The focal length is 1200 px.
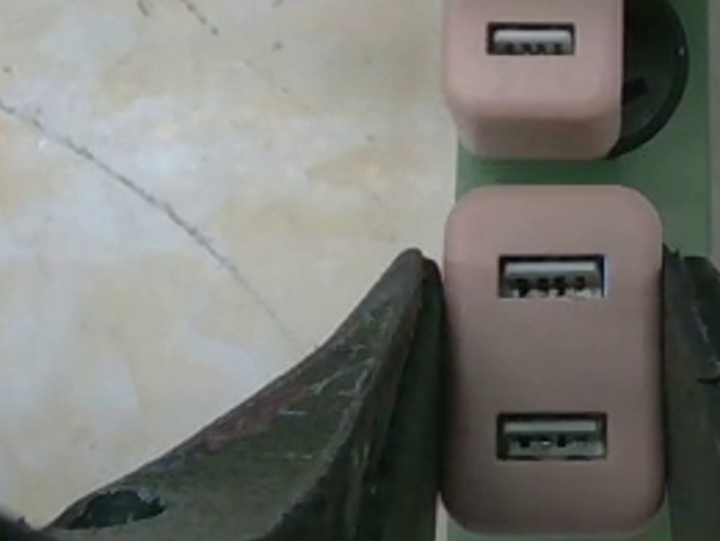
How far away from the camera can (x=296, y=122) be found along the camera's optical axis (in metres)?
0.247

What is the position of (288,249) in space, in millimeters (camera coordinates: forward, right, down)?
(246, -13, -5)

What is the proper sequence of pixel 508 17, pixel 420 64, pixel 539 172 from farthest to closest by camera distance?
pixel 420 64 > pixel 539 172 > pixel 508 17

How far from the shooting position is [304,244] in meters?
0.245

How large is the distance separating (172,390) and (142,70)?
64 millimetres

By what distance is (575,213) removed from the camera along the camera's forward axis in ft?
0.444

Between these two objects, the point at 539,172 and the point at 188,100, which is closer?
the point at 539,172

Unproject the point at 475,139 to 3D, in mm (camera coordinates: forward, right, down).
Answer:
(171, 17, -19)

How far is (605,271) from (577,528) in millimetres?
29

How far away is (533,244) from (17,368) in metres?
0.145

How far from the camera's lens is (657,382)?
5.29 inches

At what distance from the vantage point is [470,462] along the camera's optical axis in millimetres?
137

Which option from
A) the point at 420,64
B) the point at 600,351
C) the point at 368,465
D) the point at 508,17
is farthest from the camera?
the point at 420,64

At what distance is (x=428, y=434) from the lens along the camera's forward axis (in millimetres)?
136

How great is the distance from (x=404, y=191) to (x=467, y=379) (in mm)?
110

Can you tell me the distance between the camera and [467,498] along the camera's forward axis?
138 millimetres

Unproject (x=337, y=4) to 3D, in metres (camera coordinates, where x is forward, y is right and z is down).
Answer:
(0.247, -0.004, -0.055)

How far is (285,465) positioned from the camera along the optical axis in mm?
90

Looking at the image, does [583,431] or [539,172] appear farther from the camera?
[539,172]

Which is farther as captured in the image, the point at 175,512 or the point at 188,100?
the point at 188,100

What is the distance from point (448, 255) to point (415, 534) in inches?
1.19

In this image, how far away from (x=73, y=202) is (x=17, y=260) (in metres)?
0.015

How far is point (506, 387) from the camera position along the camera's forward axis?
136mm
